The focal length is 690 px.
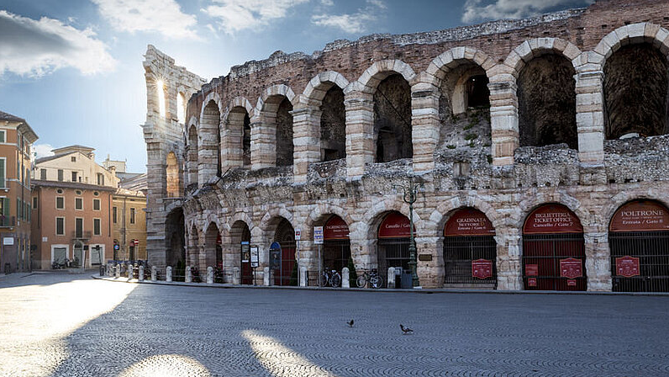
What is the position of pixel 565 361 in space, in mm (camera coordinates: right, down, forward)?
(2909, 2178, 8641)

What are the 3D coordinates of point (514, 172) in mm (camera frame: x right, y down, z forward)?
(6331, -546, 24063)

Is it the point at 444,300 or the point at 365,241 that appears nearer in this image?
the point at 444,300

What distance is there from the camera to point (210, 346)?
10289mm

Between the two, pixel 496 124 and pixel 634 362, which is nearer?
pixel 634 362

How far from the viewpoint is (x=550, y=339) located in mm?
10555

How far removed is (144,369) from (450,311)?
854 centimetres

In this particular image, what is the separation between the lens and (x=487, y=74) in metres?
24.9

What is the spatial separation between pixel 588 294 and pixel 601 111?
6293 mm

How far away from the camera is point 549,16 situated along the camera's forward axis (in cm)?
2394

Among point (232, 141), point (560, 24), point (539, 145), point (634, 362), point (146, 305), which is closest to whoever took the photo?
point (634, 362)

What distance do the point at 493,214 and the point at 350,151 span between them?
21.1 ft

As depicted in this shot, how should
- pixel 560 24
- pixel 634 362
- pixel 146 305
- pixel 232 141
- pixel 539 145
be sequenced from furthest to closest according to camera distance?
1. pixel 232 141
2. pixel 539 145
3. pixel 560 24
4. pixel 146 305
5. pixel 634 362

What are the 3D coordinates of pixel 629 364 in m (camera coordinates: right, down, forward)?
(3.59, 2.15, 8.36)

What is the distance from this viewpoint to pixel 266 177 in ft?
101

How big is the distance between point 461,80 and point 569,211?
7.03 metres

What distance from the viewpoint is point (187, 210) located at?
124 feet

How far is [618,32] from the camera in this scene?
2292cm

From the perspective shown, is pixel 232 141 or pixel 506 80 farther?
pixel 232 141

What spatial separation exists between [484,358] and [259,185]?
22442mm

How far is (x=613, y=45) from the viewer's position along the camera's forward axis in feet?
75.6

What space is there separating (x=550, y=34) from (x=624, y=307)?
11.4 metres

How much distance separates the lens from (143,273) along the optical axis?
37.5 m
